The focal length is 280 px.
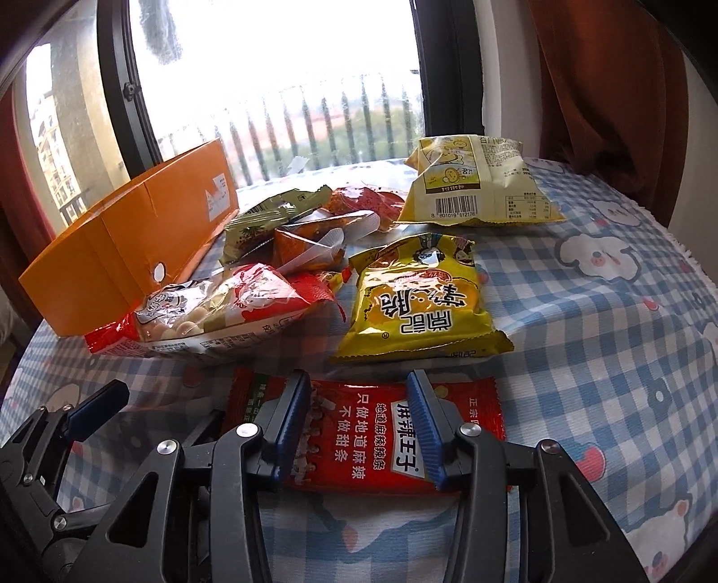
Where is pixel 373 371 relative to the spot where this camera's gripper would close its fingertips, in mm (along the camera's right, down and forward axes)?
(7, -3, 11)

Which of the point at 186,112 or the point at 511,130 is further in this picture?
the point at 186,112

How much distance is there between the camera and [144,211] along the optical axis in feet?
0.554

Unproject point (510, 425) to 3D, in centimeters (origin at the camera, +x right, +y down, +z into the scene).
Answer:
(7.5, 5.7, 11.2)

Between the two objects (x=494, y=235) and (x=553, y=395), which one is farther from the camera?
(x=494, y=235)

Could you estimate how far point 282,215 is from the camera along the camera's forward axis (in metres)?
0.201

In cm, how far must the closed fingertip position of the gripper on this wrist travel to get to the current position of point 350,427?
2.6

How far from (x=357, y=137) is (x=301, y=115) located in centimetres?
44.2

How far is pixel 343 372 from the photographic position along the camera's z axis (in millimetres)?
145

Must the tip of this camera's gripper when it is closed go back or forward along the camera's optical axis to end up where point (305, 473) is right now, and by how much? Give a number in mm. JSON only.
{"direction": "back", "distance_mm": 34}

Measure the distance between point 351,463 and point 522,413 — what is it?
0.287ft

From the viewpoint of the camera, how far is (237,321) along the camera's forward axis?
0.116 meters

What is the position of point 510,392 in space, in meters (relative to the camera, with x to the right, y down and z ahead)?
(0.080, 0.044, 0.124)

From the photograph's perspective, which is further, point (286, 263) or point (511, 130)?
point (511, 130)

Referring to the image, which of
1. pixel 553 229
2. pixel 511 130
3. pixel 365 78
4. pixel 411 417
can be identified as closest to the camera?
pixel 411 417

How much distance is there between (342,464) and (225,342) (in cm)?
7.8

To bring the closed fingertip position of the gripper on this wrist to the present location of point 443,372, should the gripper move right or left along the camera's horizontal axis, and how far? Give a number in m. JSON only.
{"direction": "right", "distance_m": 0.043}

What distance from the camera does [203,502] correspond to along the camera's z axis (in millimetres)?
61

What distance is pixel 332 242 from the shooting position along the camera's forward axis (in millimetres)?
179

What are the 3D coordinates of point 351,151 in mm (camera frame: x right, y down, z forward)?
(-46, -1152, 1809)

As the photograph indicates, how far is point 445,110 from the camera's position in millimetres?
478

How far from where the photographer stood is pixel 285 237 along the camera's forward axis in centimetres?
18.5

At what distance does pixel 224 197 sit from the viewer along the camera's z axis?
0.314 m

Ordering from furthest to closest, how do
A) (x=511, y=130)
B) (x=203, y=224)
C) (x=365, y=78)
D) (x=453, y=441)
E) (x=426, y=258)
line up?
(x=365, y=78)
(x=511, y=130)
(x=203, y=224)
(x=426, y=258)
(x=453, y=441)

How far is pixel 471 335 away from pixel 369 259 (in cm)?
8.5

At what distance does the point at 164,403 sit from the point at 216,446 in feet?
0.390

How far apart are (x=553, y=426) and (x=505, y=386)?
36mm
